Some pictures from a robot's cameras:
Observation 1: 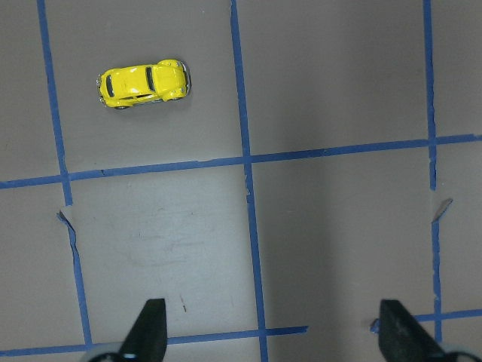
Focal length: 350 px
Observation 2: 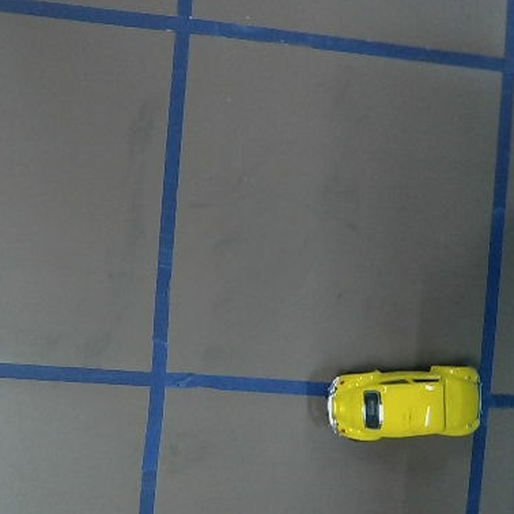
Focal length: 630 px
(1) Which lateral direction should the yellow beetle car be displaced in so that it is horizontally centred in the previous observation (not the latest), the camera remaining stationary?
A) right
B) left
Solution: A
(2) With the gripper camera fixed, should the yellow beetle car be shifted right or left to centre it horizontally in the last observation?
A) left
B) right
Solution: A
